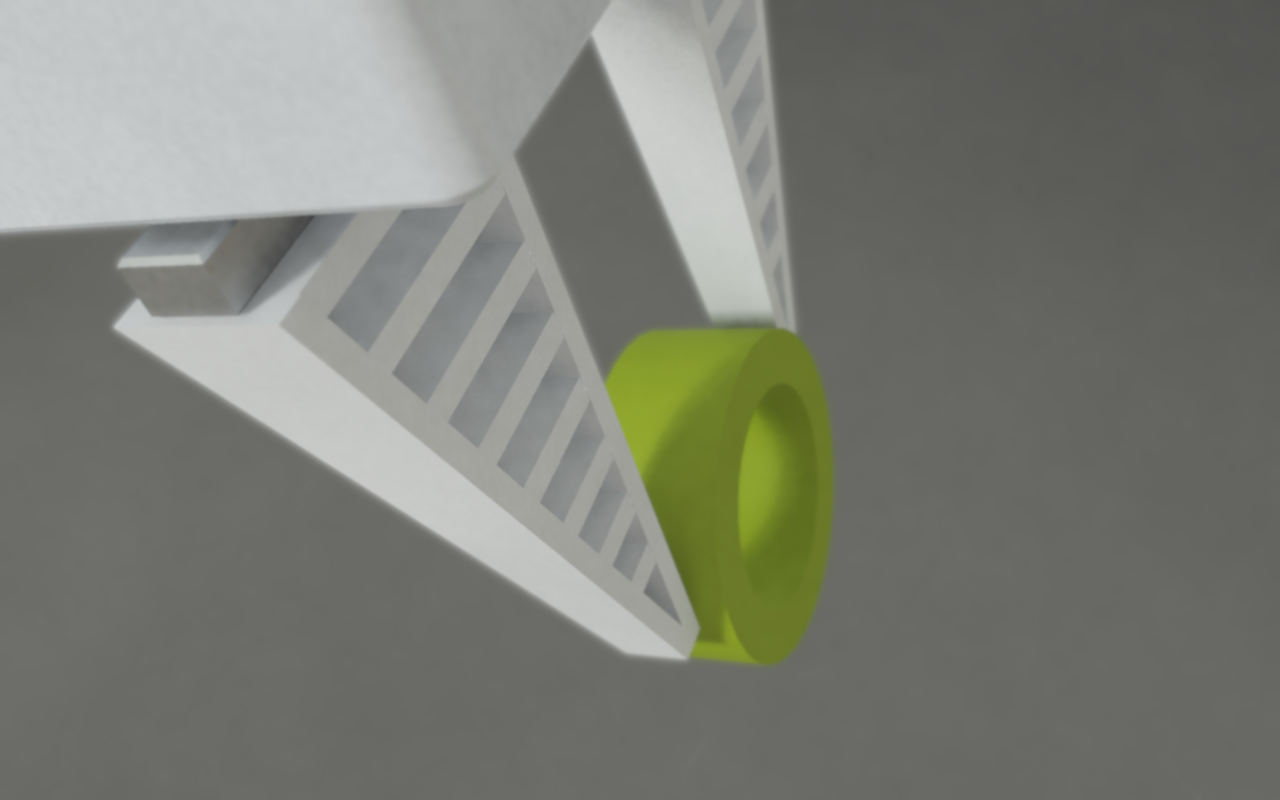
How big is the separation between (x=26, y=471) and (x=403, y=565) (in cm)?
13.1

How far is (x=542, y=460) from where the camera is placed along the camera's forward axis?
13.9 centimetres

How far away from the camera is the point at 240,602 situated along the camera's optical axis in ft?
1.38

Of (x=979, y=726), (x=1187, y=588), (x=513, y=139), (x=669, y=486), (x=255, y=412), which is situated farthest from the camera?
(x=1187, y=588)

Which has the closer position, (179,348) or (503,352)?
(179,348)

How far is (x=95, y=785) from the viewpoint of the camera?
38.5 cm

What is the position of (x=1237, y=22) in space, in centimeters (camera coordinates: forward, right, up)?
(59.7, 26.2, 16.5)

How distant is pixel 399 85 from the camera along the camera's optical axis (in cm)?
8.6

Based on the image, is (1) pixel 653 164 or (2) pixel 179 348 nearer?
(2) pixel 179 348

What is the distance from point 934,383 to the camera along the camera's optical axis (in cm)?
47.5

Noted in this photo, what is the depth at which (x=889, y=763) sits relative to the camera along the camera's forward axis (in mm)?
393

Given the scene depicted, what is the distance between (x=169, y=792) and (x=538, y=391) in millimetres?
289

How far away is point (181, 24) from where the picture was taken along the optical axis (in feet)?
0.29

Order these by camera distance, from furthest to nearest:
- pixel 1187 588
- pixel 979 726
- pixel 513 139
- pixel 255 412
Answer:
1. pixel 1187 588
2. pixel 979 726
3. pixel 255 412
4. pixel 513 139

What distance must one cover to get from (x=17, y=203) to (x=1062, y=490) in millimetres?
394

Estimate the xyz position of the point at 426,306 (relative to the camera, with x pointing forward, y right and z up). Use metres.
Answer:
(0.119, -0.019, 0.008)

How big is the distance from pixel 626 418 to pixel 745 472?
3.8 centimetres

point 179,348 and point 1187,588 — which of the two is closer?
point 179,348

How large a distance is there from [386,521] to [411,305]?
33.1 cm

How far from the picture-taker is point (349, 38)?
0.274 feet

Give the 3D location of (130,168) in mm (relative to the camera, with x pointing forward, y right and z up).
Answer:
(99, -37, 17)

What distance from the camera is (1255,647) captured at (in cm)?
41.7

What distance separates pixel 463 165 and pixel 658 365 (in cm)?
9.7
